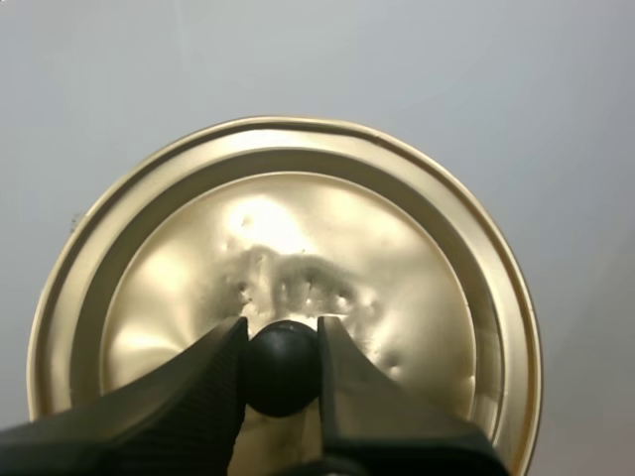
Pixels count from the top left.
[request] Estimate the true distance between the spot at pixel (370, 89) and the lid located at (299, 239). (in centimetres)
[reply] 14.3
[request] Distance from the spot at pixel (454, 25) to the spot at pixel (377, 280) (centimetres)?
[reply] 20.2
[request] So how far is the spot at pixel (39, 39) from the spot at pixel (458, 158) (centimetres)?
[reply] 28.4
